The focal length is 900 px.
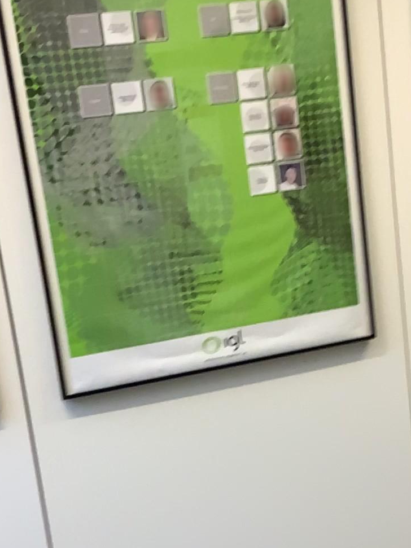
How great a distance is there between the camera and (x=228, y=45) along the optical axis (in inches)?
93.8

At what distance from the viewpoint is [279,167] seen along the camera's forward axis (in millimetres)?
2454

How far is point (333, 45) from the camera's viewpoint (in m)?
2.46

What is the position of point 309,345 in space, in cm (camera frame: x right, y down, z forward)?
(30, 21, 256)

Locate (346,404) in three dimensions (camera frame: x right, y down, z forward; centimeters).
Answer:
(42, 39, 263)

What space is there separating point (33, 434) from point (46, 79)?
36.2 inches

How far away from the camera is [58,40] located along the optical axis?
2.28m

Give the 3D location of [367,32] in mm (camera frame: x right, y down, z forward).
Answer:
(448, -663, 2496)

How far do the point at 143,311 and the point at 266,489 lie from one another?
65cm

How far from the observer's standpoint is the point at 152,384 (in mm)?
2456

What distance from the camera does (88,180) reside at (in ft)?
7.64

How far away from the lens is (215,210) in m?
2.42

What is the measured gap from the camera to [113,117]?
7.63ft

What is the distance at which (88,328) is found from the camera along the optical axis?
7.80ft
